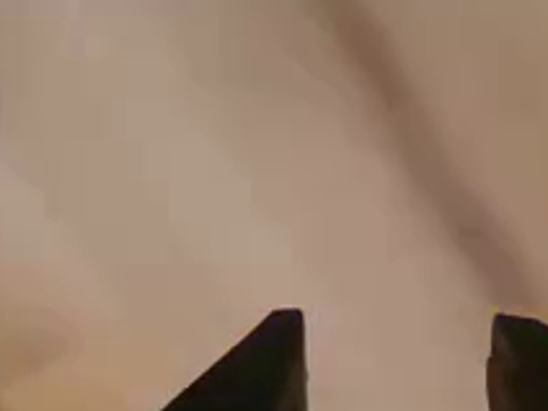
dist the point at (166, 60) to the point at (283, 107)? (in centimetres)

approx. 3 centimetres

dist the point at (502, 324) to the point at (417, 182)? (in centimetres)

approx. 11 centimetres

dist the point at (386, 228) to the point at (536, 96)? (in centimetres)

approx. 5 centimetres

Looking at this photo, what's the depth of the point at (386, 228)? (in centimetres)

approx. 21 centimetres

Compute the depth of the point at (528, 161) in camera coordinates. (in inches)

approx. 8 inches

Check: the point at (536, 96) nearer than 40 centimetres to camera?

yes

